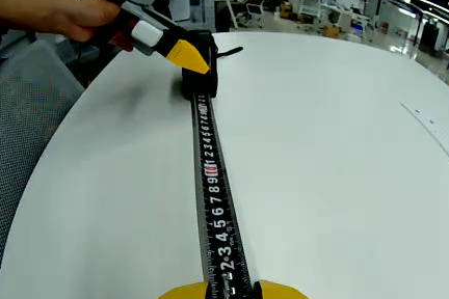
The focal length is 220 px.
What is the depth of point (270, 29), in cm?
339.4
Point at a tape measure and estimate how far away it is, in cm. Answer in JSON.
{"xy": [223, 257], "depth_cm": 12.3}
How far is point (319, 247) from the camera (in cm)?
14.3
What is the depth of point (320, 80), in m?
0.326
